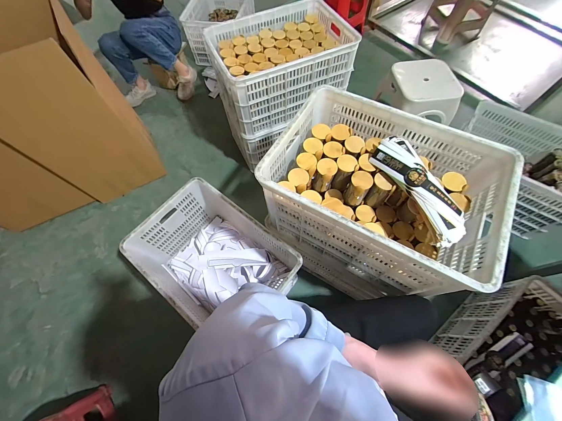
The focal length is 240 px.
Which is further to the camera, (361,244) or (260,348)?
(361,244)

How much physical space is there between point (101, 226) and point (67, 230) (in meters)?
0.190

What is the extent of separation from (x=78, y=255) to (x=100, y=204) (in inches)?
12.06

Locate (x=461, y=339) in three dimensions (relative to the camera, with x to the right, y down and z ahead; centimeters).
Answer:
(68.6, 49.0, 90.5)

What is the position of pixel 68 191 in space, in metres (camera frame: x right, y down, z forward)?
(-1.210, -0.107, 1.353)

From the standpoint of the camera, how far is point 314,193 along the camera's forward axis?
2.367ft

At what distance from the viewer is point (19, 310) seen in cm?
112.3

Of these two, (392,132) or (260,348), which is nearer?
(260,348)

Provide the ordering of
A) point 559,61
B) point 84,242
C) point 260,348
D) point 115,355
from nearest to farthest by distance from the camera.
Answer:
point 260,348
point 115,355
point 84,242
point 559,61

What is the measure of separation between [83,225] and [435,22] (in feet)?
9.380

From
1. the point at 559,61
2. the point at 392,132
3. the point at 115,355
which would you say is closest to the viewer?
the point at 392,132

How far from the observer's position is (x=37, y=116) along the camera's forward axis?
0.972 m

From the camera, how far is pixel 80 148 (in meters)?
1.142

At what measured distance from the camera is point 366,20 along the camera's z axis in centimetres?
197.5

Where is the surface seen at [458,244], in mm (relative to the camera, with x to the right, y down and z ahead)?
(527, 101, 707)

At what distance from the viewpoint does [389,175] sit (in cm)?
74.4

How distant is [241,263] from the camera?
1.152 m

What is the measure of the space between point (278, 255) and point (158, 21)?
1517 millimetres

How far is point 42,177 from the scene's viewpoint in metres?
1.280

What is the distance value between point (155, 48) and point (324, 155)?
1267 mm

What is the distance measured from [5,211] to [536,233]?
2.817 meters

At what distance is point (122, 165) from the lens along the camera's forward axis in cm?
130.6

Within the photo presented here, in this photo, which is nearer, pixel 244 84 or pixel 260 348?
pixel 260 348
